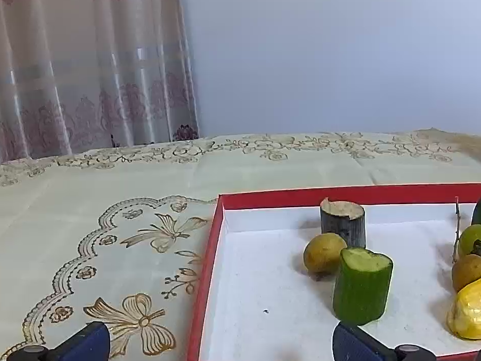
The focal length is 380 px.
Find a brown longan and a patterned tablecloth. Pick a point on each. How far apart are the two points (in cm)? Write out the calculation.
Brown longan: pixel (323, 254), depth ~ 24.5 cm
Patterned tablecloth: pixel (22, 243), depth ~ 34.8 cm
Difference across the image ~ 26.9 cm
Depth difference = 34.8 - 24.5 = 10.3 cm
Straight-line distance = sqrt(difference across the image**2 + depth difference**2) = sqrt(26.9**2 + 10.3**2) = 28.8 cm
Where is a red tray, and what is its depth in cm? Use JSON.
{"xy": [205, 283], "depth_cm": 21.9}
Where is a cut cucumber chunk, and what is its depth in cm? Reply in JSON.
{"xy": [361, 286], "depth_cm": 20.4}
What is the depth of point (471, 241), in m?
0.232
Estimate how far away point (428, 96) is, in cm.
97.6
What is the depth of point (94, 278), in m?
0.285
